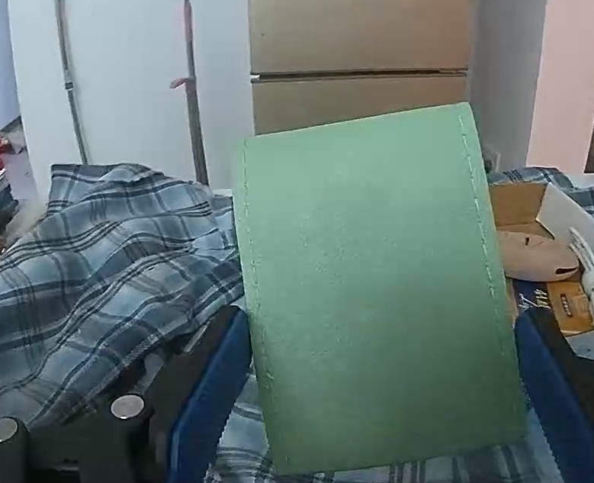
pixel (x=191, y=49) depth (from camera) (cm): 115.9
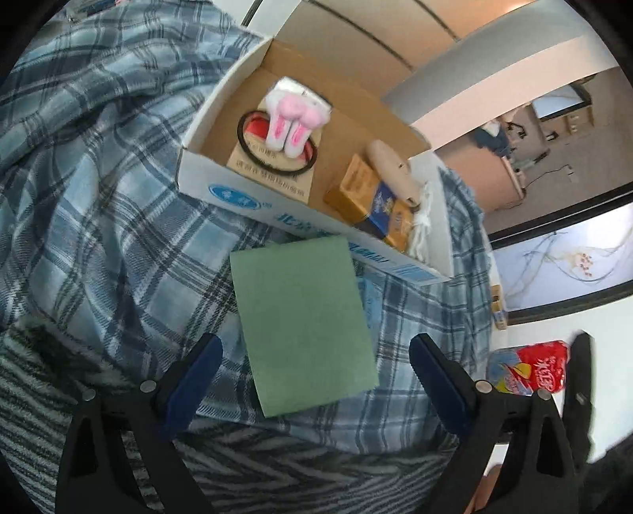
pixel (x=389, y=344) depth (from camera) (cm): 19.9
